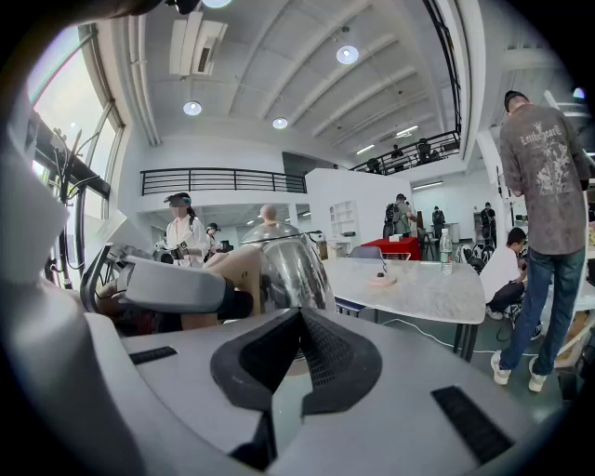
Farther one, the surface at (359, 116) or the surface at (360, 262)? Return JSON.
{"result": "surface at (359, 116)"}
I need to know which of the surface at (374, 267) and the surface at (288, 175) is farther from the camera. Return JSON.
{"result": "surface at (288, 175)"}
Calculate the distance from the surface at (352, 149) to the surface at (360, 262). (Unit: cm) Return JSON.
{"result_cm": 810}
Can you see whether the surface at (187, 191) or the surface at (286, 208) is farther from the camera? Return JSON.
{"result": "surface at (286, 208)"}
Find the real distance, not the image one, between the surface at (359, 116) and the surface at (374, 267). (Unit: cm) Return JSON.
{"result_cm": 701}
